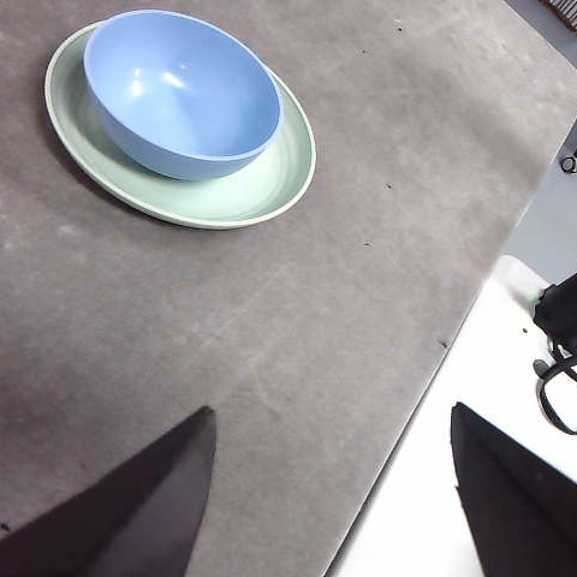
Q1. How big is the gap between the gripper tips and the green plate at (247, 197)? No need to be exact.
A1. 33 centimetres.

Q2. fingers -> the blue bowl at (185, 99): lateral, vertical, depth? No need to be exact.
A2. Left by 12 centimetres, up by 6 centimetres, forward by 37 centimetres.

